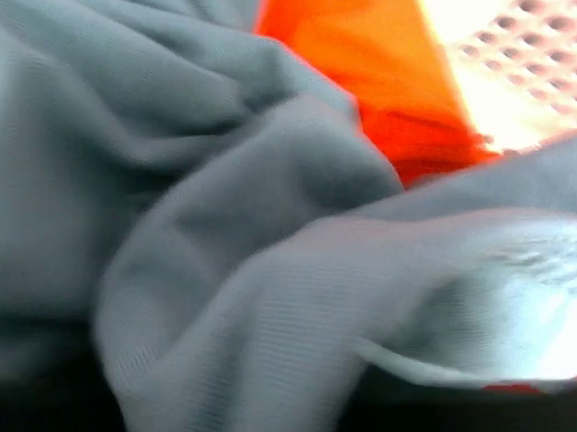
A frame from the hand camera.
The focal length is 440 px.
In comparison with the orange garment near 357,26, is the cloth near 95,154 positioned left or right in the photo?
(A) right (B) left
(B) left
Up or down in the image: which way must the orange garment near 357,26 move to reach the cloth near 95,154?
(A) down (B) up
(A) down
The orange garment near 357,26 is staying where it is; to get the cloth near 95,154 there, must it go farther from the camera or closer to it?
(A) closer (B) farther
(B) farther
